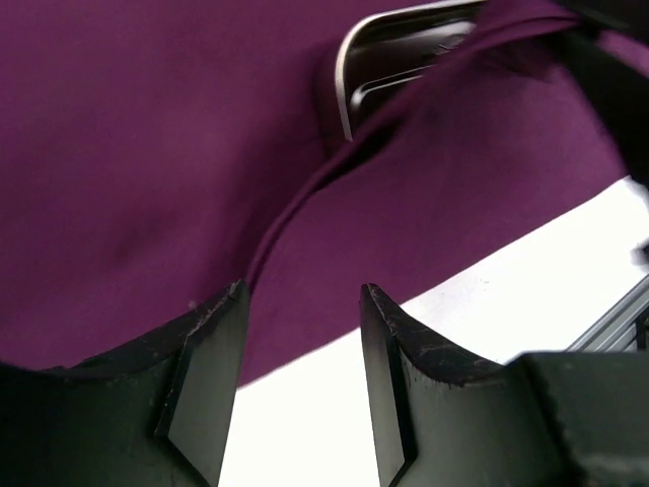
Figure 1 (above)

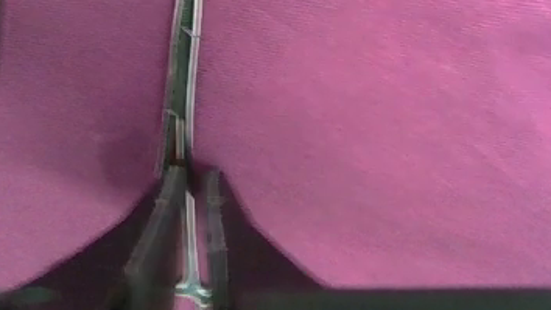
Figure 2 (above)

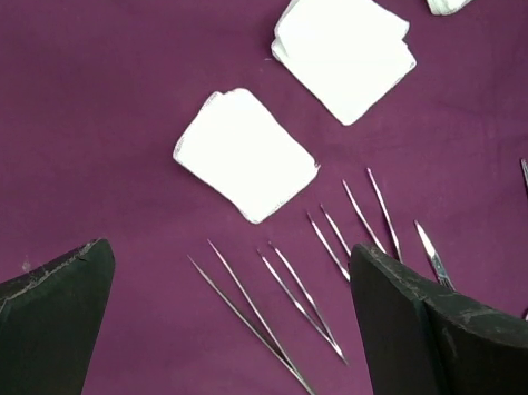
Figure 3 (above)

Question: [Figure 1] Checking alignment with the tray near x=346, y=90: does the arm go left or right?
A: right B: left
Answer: A

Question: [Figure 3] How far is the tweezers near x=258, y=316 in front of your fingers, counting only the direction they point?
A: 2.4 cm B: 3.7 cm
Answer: B

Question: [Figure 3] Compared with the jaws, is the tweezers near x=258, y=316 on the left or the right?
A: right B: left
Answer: A

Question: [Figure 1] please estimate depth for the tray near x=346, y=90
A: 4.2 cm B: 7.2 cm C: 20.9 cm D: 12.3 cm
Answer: C

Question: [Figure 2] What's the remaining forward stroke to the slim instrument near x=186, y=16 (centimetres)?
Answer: 1.5 cm

